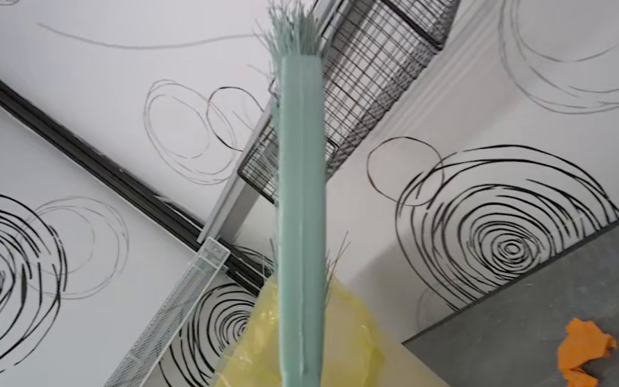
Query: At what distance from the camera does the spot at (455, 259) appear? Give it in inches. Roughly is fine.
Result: 30
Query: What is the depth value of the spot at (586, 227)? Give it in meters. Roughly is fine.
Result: 0.62
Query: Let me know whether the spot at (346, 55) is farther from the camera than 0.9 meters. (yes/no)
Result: no
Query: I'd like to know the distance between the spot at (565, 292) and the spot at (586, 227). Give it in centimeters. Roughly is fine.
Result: 11
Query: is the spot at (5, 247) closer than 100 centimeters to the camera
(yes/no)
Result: yes
